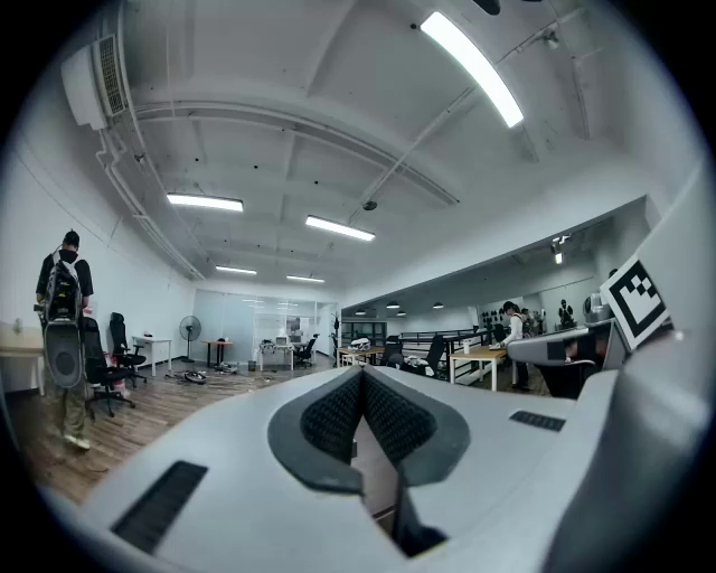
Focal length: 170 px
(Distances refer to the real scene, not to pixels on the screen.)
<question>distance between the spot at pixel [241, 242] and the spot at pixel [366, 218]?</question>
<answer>3.49 m</answer>
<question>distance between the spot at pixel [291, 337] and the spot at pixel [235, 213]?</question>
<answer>3.93 m</answer>
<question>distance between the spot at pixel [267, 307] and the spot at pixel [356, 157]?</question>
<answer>4.88 m</answer>
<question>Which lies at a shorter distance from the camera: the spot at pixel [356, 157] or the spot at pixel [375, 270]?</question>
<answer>the spot at pixel [356, 157]</answer>
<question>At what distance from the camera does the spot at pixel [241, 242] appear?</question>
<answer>4.08 m</answer>
